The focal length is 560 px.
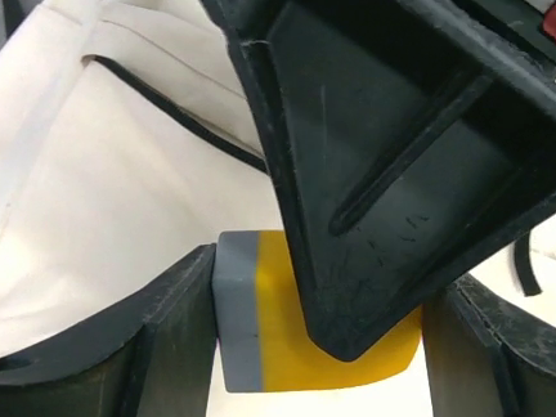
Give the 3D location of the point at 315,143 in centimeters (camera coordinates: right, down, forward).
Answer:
(0.7, -1.2, 10.3)

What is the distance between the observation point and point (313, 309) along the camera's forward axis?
0.121 m

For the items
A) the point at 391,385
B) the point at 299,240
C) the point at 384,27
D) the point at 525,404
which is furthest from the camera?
the point at 391,385

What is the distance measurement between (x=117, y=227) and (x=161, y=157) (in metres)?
0.036

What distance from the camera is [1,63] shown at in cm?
31.5

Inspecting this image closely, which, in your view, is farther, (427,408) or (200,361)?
(427,408)

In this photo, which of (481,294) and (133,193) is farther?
(133,193)

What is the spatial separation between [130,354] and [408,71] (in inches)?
2.44

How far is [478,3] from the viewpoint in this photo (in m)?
0.080

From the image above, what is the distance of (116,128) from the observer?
25.7cm

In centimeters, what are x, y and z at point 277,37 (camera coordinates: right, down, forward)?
(0.0, -3.0, 9.6)

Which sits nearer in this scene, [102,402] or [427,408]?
[102,402]

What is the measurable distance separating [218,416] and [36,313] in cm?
9.1

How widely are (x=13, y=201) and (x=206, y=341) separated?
7.23 inches

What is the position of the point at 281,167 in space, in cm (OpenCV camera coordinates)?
(0.1, -0.8, 10.6)

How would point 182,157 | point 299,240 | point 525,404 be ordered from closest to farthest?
point 525,404, point 299,240, point 182,157

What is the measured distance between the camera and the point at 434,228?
103 mm

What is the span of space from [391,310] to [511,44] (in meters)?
0.058

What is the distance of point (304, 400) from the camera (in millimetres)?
266

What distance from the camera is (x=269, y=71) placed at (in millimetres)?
98

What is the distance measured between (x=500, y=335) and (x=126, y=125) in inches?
8.19

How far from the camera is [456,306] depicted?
102mm

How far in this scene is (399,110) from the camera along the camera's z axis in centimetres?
9.4
